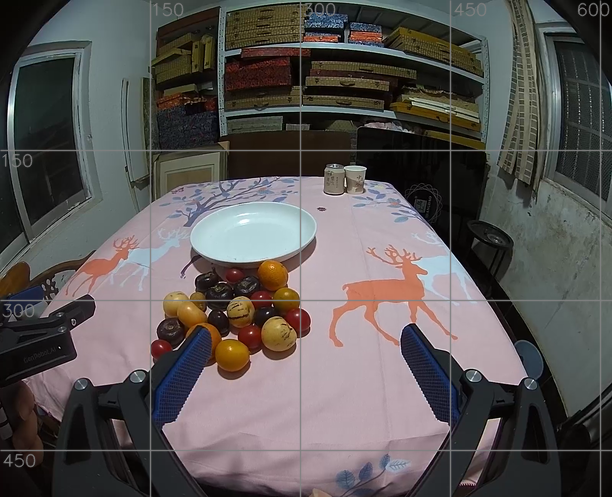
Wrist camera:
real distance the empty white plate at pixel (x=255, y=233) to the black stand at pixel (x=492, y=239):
56.1 inches.
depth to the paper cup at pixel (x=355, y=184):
28.0 inches.
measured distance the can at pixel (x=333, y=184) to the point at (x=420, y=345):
26.6 inches.
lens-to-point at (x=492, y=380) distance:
7.9 inches.
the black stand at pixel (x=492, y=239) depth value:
45.0 inches.
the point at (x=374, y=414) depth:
7.7 inches.
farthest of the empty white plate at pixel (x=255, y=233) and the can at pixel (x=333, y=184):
The can.
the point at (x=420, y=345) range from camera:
3.4 inches.
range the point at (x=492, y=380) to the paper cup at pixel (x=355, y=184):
25.6 inches.
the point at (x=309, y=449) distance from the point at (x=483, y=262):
74.0 inches.
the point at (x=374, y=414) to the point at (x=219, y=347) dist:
7.1 inches.
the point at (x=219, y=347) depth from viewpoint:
9.3 inches.
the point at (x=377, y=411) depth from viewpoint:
7.9 inches.
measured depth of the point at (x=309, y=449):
6.6 inches.
